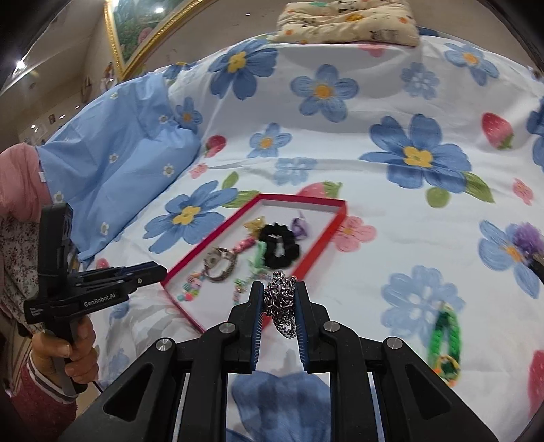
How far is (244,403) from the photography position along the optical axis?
147 mm

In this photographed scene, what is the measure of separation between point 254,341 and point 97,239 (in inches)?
29.33

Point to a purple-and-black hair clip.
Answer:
[530, 245]

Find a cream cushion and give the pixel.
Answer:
[346,22]

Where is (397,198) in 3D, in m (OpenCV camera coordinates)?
(0.219, -0.063, 0.330)

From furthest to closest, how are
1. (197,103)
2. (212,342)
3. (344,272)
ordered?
(197,103)
(344,272)
(212,342)

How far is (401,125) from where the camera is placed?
0.413m

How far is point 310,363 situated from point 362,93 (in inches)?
23.04

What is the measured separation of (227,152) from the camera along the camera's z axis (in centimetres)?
67.1

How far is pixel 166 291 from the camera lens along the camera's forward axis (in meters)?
0.302

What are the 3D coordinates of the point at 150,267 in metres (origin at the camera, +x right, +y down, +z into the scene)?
(-0.144, 0.039, 0.207)

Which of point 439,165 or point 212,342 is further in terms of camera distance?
point 439,165

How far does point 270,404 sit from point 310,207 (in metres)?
0.329

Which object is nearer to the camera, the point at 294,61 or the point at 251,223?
the point at 251,223

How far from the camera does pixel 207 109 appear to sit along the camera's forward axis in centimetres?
65.0

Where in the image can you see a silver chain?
(280, 302)

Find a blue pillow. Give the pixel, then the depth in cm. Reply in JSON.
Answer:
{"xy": [112, 163], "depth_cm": 63.5}

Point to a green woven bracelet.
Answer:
(445, 336)

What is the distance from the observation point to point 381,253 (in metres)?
0.262

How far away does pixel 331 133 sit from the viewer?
506 mm

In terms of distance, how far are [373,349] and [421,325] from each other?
0.571ft

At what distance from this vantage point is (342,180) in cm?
41.7
